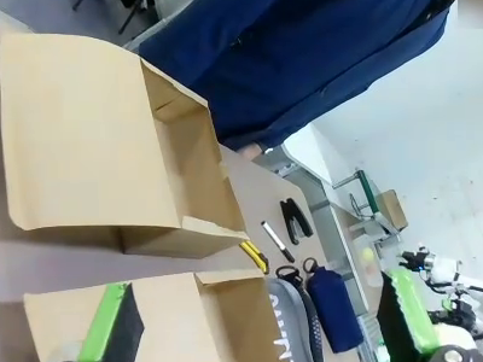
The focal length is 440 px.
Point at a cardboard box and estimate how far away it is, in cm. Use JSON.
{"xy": [112, 147], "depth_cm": 44.3}
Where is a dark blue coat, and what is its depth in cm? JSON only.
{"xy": [295, 30], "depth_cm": 78.8}
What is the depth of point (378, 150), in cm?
375.5
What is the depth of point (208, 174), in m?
0.685
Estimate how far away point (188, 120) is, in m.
0.719
